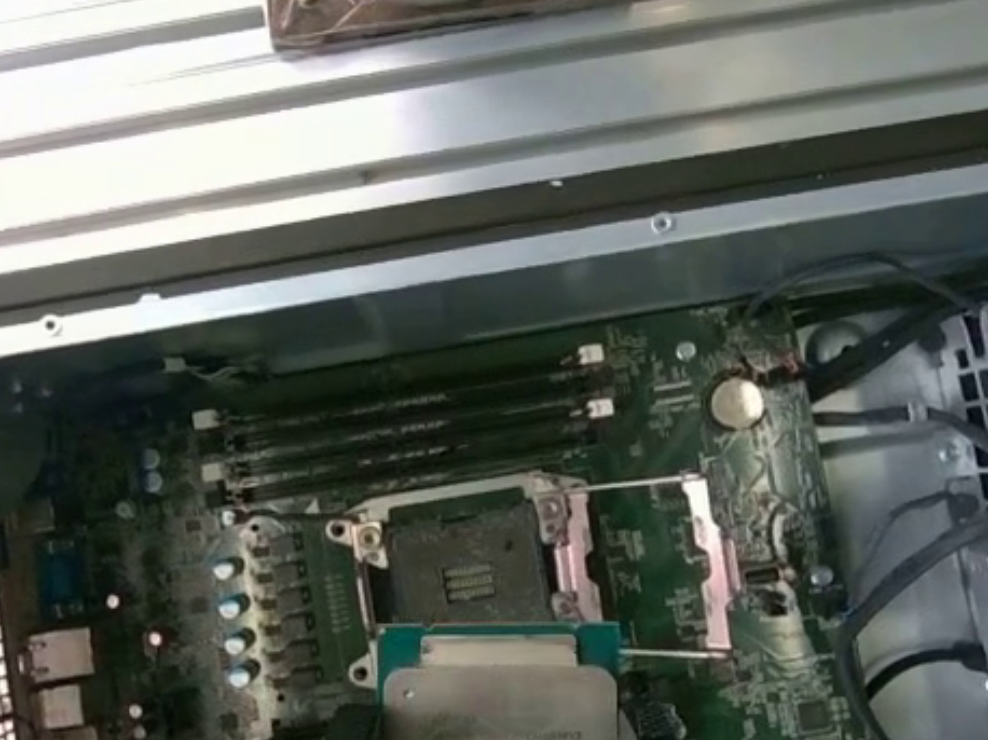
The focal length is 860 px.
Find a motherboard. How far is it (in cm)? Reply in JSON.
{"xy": [622, 469], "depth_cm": 33.3}
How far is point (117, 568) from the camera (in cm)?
33.4
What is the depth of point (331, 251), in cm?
19.0
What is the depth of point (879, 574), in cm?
34.0
